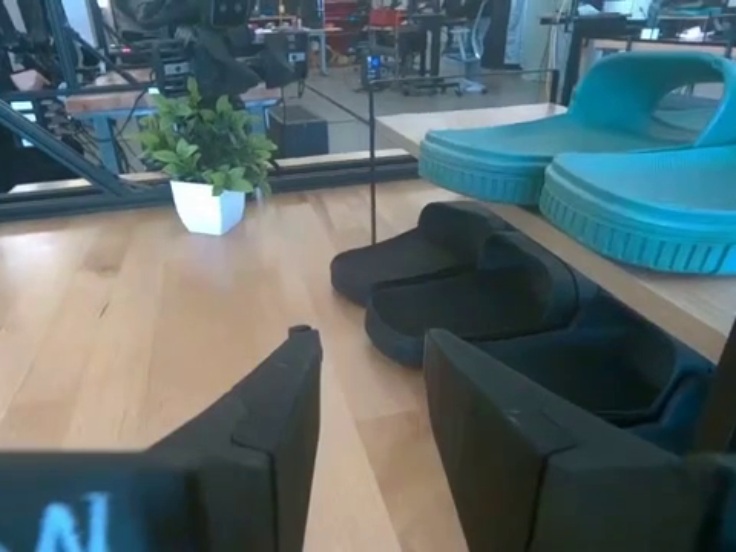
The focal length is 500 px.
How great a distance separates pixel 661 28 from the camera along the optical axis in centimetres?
307.7

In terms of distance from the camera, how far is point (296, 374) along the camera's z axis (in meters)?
0.080

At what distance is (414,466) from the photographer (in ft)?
1.009

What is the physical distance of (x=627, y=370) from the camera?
0.342 meters

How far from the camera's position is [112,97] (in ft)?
5.572

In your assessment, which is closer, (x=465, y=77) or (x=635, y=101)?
(x=635, y=101)

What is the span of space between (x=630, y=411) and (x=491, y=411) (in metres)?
0.273

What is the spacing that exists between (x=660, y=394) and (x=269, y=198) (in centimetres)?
54.9

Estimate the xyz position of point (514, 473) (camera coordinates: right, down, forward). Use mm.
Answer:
(19, 26, 66)

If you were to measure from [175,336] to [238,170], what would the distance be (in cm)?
22.4

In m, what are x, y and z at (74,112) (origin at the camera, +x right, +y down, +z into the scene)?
(-1.033, -0.575, 1.668)

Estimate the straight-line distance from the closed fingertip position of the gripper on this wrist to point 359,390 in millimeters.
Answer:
267

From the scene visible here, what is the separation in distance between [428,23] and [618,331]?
156.50 inches

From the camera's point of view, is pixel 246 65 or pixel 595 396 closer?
pixel 595 396

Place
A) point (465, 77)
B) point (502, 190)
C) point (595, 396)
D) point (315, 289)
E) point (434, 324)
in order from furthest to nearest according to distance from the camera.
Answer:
point (465, 77), point (315, 289), point (434, 324), point (595, 396), point (502, 190)

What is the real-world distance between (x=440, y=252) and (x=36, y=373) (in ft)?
1.226

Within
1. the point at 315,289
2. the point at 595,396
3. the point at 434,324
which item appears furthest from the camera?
the point at 315,289

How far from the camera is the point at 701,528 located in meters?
0.039

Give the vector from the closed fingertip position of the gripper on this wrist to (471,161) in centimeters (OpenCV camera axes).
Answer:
(4.8, -7.5, 14.2)

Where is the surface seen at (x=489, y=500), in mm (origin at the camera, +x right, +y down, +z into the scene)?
(18, 33, 74)

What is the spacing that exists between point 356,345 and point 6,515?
383mm

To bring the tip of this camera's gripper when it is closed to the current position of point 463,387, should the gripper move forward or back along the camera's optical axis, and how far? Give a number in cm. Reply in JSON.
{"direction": "back", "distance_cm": 2.7}

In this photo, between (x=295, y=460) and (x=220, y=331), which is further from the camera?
(x=220, y=331)

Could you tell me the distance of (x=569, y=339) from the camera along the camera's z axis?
0.365m

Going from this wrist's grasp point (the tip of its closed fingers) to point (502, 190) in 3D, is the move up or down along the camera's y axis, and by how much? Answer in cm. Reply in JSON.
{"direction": "up", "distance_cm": 6.0}

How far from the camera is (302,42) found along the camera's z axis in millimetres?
593

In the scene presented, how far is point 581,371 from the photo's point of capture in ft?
1.107
